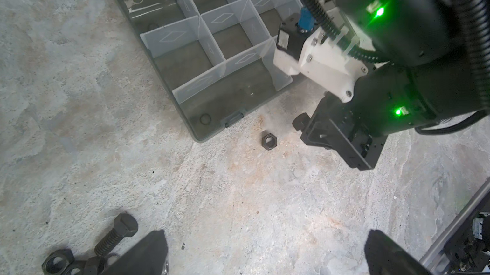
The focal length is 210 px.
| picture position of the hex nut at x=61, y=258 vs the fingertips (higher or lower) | lower |
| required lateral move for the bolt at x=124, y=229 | left |
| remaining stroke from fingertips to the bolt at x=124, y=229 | 9.8 centimetres |
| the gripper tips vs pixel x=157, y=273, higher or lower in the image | higher |
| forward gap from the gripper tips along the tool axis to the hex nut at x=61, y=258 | 8.0 centimetres |
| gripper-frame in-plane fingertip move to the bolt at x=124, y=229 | 15.3 centimetres to the left, then 11.7 centimetres down |
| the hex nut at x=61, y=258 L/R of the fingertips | left |
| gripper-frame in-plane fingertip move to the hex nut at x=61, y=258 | 21.5 centimetres to the left, then 13.6 centimetres down |
